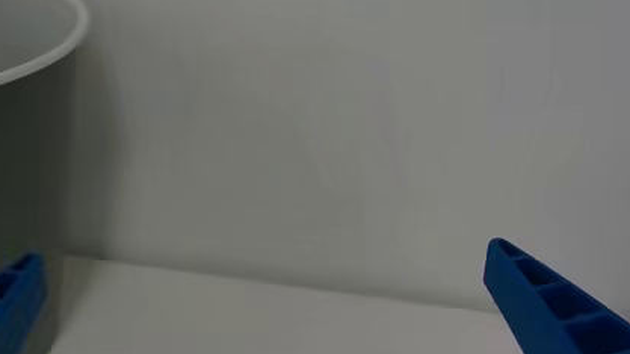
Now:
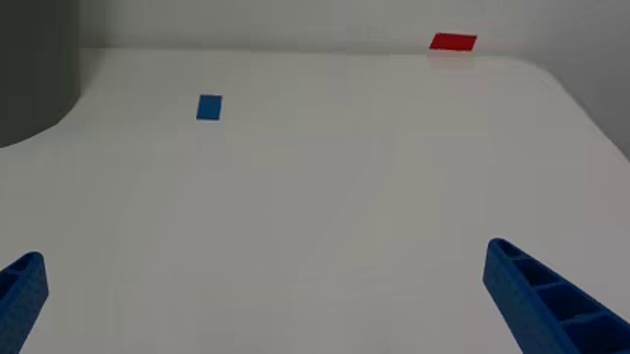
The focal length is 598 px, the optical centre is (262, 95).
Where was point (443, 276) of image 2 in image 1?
out of view
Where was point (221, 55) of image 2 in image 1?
[231, 288]
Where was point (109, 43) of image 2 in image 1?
[102, 253]
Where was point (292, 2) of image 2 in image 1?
[325, 239]
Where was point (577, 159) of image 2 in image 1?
out of view
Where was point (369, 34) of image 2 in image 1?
[415, 283]
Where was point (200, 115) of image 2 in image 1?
out of view
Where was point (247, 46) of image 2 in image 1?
[264, 277]
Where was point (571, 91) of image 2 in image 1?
out of view
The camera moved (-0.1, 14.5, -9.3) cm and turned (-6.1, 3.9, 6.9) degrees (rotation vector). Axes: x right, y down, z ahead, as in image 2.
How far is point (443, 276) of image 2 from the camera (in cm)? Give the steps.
In image 1: out of view, so can't triangulate
Depth by eye ~ 35.6 cm
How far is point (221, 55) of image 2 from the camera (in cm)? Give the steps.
In image 1: (231, 288)
Lens distortion: small
Without the rotation = (231, 288) rotated by (6.1, -3.9, -6.9) degrees = (211, 225)
Shift in y = 225 - 55 = 170 px
Pixels from centre = 225 - 95 = 130 px
Depth = (focal length * move down - pixels from centre * move ahead) / shift = (598 * 14.5 - 130 * (-9.3)) / 170 = (8671 - (-1209)) / 170 = 9880 / 170 = 58.1 cm
